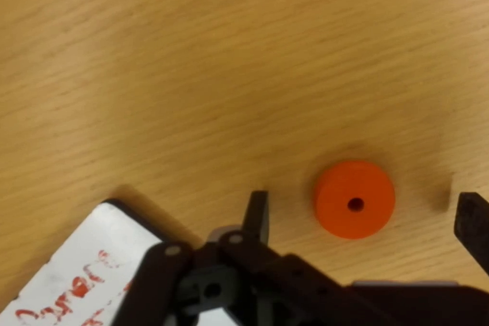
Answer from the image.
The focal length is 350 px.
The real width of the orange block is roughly 37 millimeters.
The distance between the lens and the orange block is 161 millimeters.
